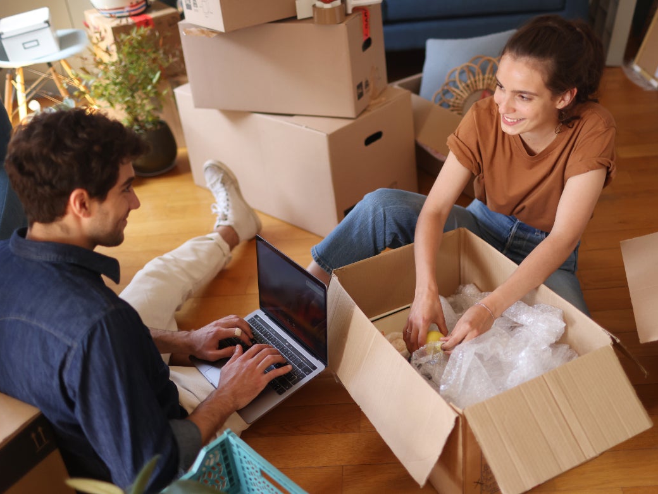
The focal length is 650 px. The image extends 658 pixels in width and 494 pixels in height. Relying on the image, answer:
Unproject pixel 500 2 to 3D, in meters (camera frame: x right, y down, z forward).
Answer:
(0.78, -1.12, 2.96)

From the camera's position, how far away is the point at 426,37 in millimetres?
3097

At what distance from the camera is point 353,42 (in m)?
1.98

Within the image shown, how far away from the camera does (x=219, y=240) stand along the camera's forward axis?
211 centimetres

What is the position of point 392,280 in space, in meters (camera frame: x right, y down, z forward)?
(0.16, 0.08, 1.59)

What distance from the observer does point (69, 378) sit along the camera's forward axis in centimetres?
98

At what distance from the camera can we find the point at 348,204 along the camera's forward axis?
2238 millimetres

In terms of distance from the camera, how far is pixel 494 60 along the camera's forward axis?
2.49 metres

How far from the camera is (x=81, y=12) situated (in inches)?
142

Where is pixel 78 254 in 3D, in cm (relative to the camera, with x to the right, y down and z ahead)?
(-41, 1, 105)

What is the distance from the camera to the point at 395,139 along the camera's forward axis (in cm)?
231

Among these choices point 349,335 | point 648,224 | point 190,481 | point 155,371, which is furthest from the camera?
point 648,224

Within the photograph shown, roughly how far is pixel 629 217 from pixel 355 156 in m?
0.97

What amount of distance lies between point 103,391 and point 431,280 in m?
0.74

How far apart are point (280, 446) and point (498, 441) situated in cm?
66

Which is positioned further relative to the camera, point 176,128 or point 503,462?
point 176,128

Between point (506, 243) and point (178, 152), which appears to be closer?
point (506, 243)

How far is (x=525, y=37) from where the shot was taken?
132cm

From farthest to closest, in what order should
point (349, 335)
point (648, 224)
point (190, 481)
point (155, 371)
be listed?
point (648, 224) > point (349, 335) > point (155, 371) > point (190, 481)

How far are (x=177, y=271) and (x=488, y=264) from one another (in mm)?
913

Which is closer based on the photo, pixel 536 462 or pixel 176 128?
pixel 536 462

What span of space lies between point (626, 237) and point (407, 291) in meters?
0.94

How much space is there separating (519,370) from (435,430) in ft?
0.87
